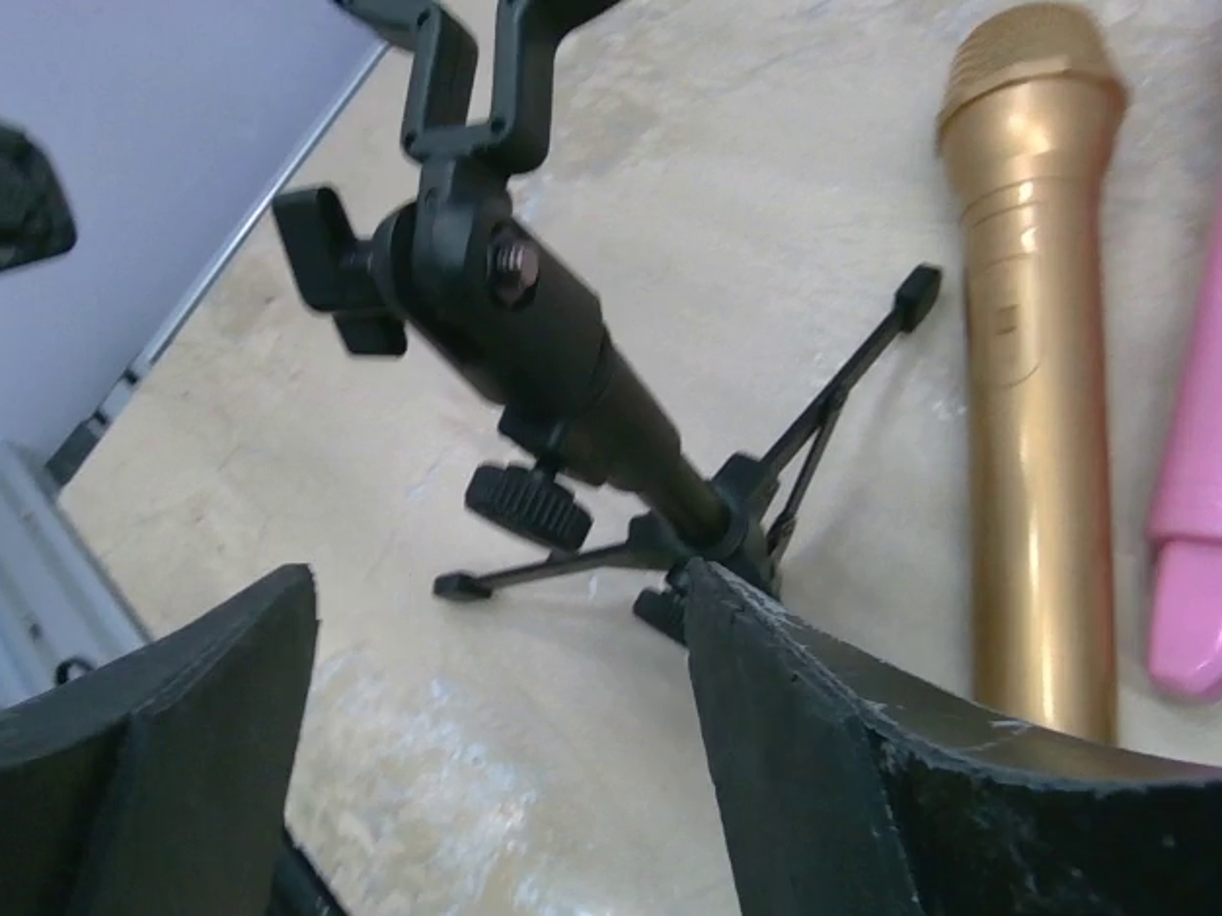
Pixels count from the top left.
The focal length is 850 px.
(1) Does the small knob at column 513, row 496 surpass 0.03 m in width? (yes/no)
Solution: no
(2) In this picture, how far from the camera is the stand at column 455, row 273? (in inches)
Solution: Its depth is about 4 in.
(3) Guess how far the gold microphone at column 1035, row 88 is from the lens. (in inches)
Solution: 9 in from the camera.
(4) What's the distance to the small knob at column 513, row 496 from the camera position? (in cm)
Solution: 15 cm, roughly.
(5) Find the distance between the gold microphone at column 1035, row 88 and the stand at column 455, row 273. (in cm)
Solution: I get 22 cm.
